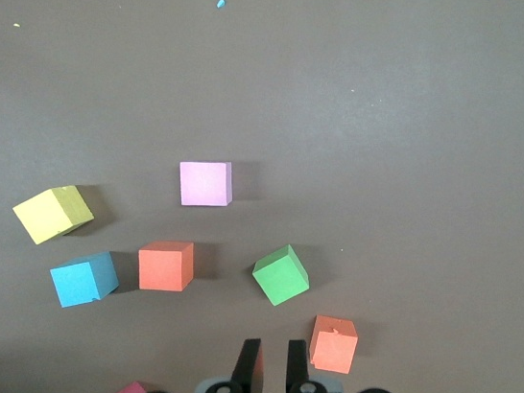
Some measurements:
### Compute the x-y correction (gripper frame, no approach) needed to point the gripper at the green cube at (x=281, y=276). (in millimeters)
12 mm to the left, 60 mm down

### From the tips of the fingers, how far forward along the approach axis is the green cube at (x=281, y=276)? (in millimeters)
365 mm

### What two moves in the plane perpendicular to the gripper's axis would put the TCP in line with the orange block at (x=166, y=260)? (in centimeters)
17.5 cm to the left, 3.5 cm down

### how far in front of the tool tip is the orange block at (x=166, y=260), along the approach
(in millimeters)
363 mm

